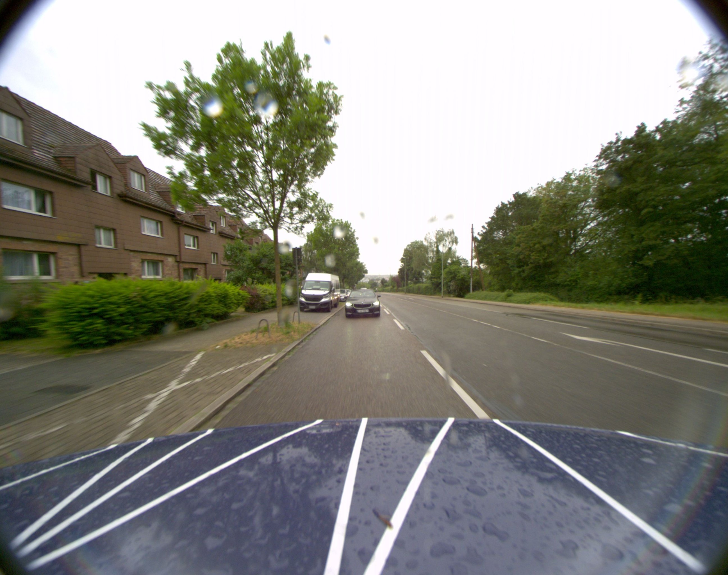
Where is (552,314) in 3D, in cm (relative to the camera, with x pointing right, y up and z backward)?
(1110, -140, -1515)

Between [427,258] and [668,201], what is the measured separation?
1366 inches

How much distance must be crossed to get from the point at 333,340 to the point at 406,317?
6.30 meters

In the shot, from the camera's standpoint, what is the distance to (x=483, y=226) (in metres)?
36.7

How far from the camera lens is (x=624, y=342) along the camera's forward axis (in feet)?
24.3

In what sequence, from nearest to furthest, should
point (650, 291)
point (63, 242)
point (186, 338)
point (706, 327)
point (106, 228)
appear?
point (186, 338), point (706, 327), point (63, 242), point (106, 228), point (650, 291)

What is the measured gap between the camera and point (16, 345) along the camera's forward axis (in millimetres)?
6201

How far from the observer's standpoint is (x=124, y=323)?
6.41m

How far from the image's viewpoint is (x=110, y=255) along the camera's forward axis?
13.6 meters

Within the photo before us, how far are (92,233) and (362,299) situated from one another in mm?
13850

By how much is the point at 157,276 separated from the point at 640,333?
25377 mm

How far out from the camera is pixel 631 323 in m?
10.9

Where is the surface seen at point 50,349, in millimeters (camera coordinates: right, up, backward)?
(-7575, -1423, -6140)

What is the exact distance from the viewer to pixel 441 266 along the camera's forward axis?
158ft

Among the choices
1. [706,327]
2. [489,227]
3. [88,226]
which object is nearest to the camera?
[706,327]

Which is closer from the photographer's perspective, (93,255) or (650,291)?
(93,255)

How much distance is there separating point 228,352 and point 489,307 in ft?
61.2

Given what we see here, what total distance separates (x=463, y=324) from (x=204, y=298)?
33.4 feet

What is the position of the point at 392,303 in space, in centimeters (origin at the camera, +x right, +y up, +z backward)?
(264, -132, -2495)

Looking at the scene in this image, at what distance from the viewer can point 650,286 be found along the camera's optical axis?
63.1 ft

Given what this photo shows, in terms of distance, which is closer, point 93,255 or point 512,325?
point 512,325

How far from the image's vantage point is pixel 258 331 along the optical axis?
8.49m

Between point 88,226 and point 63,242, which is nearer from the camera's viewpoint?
point 63,242
